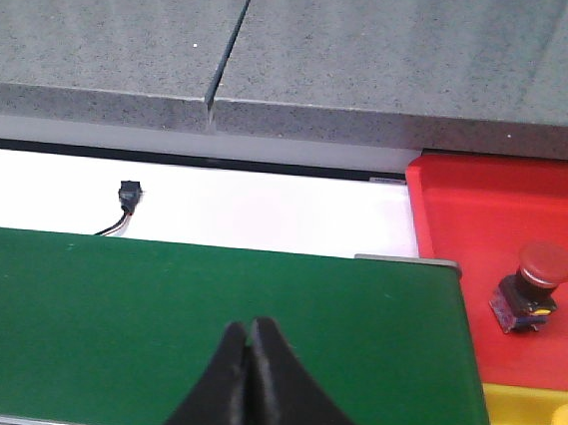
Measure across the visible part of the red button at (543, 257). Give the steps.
Real size ≈ 3.6 cm
Edge pixels: (543, 241), (543, 286)
Size in the image = 286 − 241 = 45 px
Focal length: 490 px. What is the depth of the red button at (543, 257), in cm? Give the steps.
Distance from the camera = focal length × real size ÷ size in the image = 490 × 3.6 ÷ 45 = 39.2 cm
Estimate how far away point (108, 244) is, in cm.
38.7
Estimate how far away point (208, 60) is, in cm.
54.2
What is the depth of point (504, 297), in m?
0.405
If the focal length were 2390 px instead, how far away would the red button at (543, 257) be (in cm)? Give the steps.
Distance from the camera = focal length × real size ÷ size in the image = 2390 × 3.6 ÷ 45 = 191.2 cm
